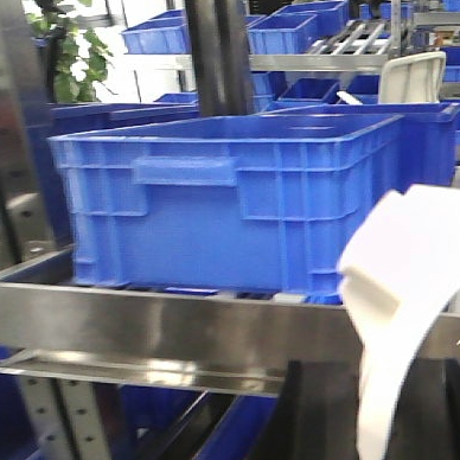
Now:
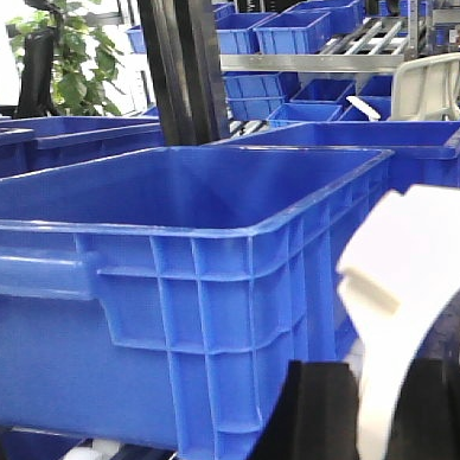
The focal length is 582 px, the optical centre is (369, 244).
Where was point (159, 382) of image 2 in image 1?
[270, 244]
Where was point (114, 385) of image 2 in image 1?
[239, 249]
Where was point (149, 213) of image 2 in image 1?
hidden
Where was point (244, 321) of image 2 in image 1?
[330, 199]
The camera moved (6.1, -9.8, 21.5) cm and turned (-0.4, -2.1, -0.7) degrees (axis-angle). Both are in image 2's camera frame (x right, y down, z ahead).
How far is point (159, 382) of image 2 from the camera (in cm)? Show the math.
Match in image 1: (270, 244)
Lens distortion: small
Without the rotation = (270, 244) rotated by (0.4, 2.1, 0.7) degrees = (292, 239)
Parallax in y = 239 - 382 = -143 px
Pixels from centre = 239 - 244 = -5 px
Depth = (focal length * move down - pixels from centre * move ahead) / parallax = (582 * (-9.8) - (-5) * 21.5) / (-143) = (-5703.6 - (-107.5)) / (-143) = -5596.1 / (-143) = 39.1 cm
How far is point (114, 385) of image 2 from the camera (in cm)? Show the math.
Match in image 1: (239, 249)
Lens distortion: small
Without the rotation = (239, 249) rotated by (0.4, 2.1, 0.7) degrees = (261, 243)
Parallax in x = 261 - 114 = 147 px
Pixels from centre = 261 - 369 = -108 px
Depth = (focal length * move right - pixels from centre * move ahead) / parallax = (582 * 6.1 - (-108) * 21.5) / 147 = (3550.2 - (-2322)) / 147 = 5872.2 / 147 = 39.9 cm
